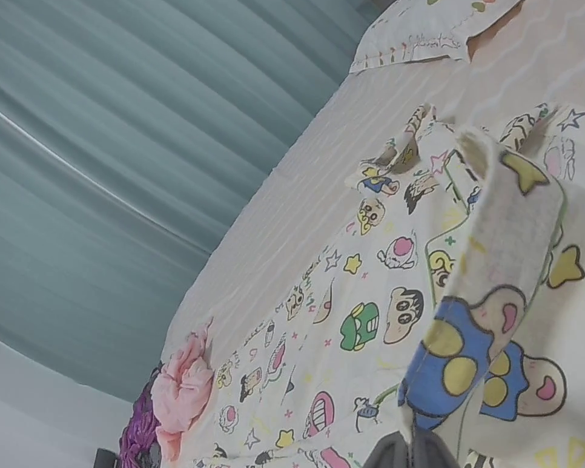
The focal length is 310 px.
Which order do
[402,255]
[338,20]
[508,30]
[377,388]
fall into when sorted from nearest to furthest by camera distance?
[377,388] → [402,255] → [508,30] → [338,20]

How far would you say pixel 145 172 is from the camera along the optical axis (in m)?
1.68

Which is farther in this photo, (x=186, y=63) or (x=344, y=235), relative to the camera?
(x=186, y=63)

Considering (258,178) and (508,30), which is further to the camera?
(258,178)

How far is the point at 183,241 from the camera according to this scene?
184.1cm

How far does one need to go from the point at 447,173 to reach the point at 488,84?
0.606 feet

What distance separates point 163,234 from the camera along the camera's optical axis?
181.0 cm

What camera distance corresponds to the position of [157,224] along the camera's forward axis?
1791mm

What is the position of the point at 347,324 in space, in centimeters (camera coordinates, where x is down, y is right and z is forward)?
(8.8, 5.1, 29.6)

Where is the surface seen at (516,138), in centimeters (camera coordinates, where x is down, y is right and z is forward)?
(-7.8, 16.2, 19.2)

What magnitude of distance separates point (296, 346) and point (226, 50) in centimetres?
152.6

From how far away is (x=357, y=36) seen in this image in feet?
4.82

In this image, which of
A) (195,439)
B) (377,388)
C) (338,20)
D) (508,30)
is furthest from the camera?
(338,20)

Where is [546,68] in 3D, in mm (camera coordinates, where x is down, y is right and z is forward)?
(-189, 249, 239)

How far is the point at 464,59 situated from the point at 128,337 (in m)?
2.35

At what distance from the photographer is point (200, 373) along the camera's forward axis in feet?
1.95

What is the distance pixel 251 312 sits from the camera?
583 mm

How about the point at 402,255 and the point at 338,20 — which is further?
the point at 338,20

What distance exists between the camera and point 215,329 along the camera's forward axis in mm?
773

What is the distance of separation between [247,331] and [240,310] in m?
0.11

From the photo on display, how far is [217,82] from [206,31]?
9.76 inches

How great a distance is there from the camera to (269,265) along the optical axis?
0.64 meters

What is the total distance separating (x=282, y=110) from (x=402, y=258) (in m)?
1.47
